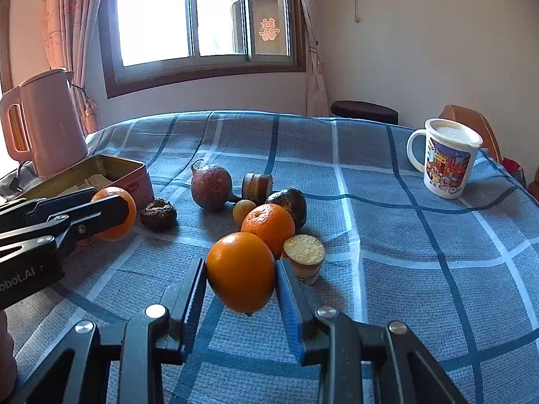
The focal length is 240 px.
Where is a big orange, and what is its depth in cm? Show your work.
Location: (241, 264)
Opposite edges: (222, 238), (263, 307)
Apparent span = sqrt((263 - 222)**2 + (307 - 238)**2) = 80 px
Physical span ~ 3.9 cm
Distance = focal length * physical span / apparent span = 240 * 3.9 / 80 = 11.7 cm
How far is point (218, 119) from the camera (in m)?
0.45
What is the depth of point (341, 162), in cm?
36.4
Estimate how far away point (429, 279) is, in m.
0.16
